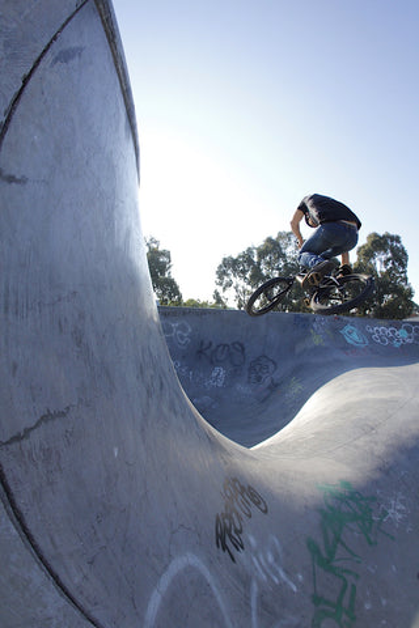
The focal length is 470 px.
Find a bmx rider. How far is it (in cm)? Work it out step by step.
Location: (325, 236)
Opposite edges: (317, 281), (325, 196)
Size in pixels = √((325 - 317)² + (281 - 196)²) = 85 px
Physical size ≈ 67.5 cm
Depth = focal length × physical size / size in pixels = 470 × 67.5 / 85 = 373.2 cm
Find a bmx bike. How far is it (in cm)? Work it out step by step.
Location: (314, 293)
Opposite edges: (249, 298), (373, 288)
Size in pixels = √((373 - 249)² + (298 - 288)²) = 124 px
Physical size ≈ 104.4 cm
Depth = focal length × physical size / size in pixels = 470 × 104.4 / 124 = 395.7 cm
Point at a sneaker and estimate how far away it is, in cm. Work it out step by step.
Location: (318, 272)
Opposite edges: (301, 285), (333, 261)
Size in pixels = √((333 - 301)² + (285 - 261)²) = 40 px
Physical size ≈ 31.6 cm
Depth = focal length × physical size / size in pixels = 470 × 31.6 / 40 = 371.3 cm
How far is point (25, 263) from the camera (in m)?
1.248
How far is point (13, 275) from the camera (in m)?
1.224
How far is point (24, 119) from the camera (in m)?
1.254
